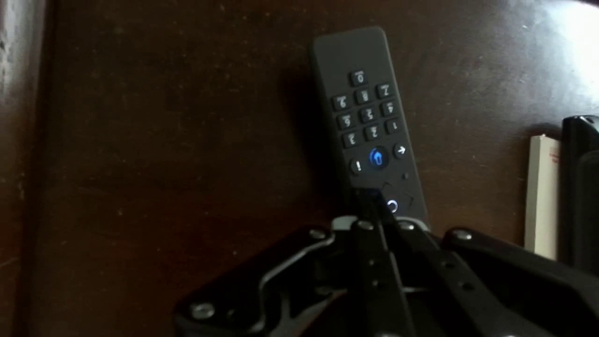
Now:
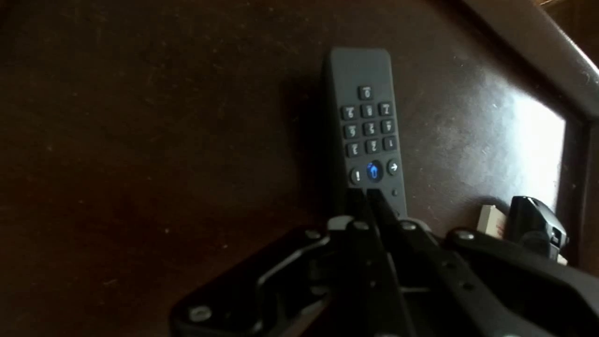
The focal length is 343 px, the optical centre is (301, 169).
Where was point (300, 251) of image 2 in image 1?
on the gripper
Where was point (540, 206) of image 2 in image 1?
[595, 122]
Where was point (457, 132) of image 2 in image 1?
[488, 70]
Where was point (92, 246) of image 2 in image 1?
[178, 284]
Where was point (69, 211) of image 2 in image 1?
[151, 261]
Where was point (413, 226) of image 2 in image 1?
on the gripper
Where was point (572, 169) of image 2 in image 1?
out of view
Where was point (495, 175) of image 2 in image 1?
[539, 101]
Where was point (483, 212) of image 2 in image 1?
[533, 144]
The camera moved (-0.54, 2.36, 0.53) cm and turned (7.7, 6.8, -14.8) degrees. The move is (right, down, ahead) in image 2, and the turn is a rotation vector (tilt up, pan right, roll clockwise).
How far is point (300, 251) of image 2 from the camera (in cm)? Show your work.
In image 1: it moves with the camera, so can't triangulate
Estimated depth ≈ 11.0 cm
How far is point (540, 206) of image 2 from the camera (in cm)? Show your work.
In image 1: (595, 122)
Lens distortion: small
Corrected for the turn = (595, 122) rotated by (-7.7, -6.8, 14.8) degrees = (528, 235)
Parallax in y = 235 − 206 = 29 px
Pixels from centre = 235 − 169 = 66 px
Depth = (focal length × move down − pixels from centre × move ahead) ÷ parallax = (343 × 2.36 − 66 × 0.53) ÷ 29 = (809.48 − 34.98) ÷ 29 = 774.5 ÷ 29 = 26.7 cm
